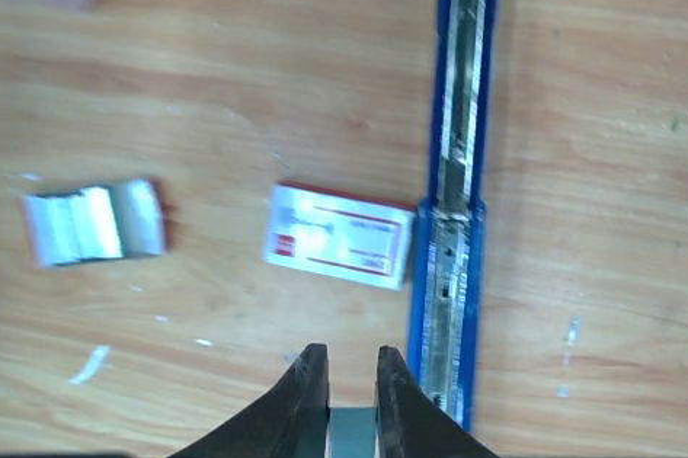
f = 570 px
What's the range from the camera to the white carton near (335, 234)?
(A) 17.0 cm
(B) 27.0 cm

B

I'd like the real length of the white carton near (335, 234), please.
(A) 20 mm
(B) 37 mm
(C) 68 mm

C

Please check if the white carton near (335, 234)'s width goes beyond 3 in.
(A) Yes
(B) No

B

